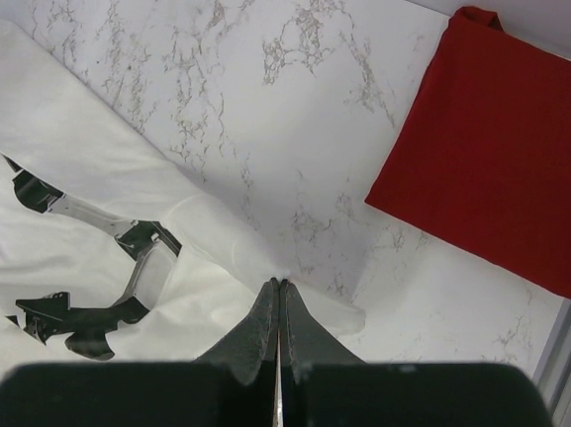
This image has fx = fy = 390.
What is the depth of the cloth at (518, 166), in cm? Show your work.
Physical size ~ 20.0 cm
Edges: (477, 254), (569, 62)
Size in the image = sqrt((569 - 477)**2 + (254 - 62)**2) = 213 px
Distance = focal length * physical size / size in the image = 390 * 20.0 / 213 = 36.6 cm
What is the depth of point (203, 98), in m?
0.416
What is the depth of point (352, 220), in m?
0.401
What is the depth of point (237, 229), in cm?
30.6
